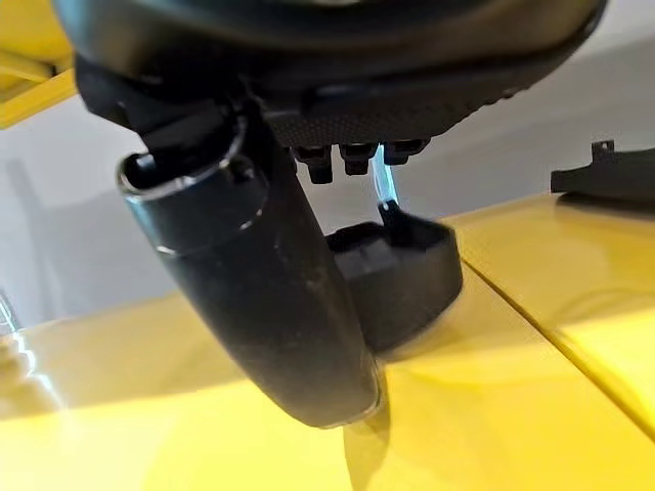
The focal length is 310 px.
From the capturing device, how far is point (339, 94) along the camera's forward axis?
0.186 ft

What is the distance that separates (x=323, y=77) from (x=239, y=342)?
5.6 cm

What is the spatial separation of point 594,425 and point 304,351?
86 millimetres

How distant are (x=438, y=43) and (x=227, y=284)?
5.5 cm

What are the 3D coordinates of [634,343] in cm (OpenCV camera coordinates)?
(10.9, 3.1, 10.9)

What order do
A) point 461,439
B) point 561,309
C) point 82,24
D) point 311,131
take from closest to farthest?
1. point 82,24
2. point 311,131
3. point 461,439
4. point 561,309

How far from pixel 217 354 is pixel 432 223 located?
14.6 cm

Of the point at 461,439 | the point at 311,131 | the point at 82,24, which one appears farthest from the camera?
the point at 461,439

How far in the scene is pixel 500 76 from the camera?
5.2 centimetres

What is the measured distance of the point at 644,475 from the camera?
0.232 ft

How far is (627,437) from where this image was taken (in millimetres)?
80

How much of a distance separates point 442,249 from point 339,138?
0.184ft

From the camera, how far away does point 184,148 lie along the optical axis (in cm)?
5.7

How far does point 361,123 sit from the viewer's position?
6.6 cm

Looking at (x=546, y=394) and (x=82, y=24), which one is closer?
(x=82, y=24)

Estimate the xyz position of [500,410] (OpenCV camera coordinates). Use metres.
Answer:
(0.056, 0.050, 0.100)

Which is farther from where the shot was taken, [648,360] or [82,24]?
[648,360]

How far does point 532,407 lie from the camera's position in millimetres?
97

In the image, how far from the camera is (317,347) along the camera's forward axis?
0.07 m

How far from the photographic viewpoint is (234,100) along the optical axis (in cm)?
5.6

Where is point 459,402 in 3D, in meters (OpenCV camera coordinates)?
(0.045, 0.051, 0.106)

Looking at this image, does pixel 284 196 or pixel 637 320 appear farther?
pixel 637 320

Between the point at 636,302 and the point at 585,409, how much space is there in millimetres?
70
